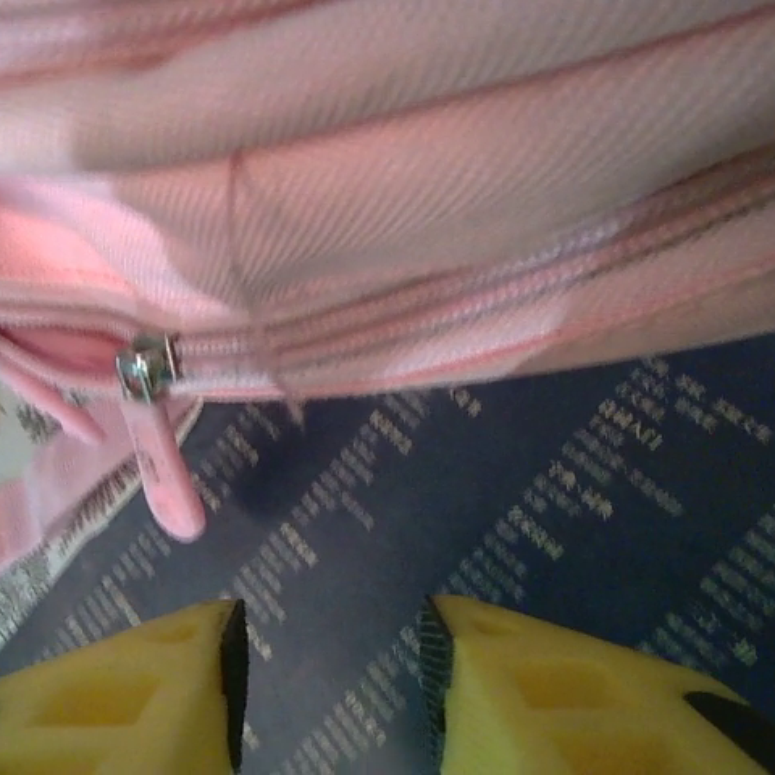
tool tip to the navy book @ column 532, row 535 along axis ... 1.7 cm
the zip slider @ column 147, row 368 in-plane end effector correction ... Left by 3.1 cm, up by 3.0 cm
gripper lateral delta to the navy book @ column 532, row 535 ... Right by 3.4 cm
TCP to the zip slider @ column 147, row 368 along tool axis ... 2.7 cm
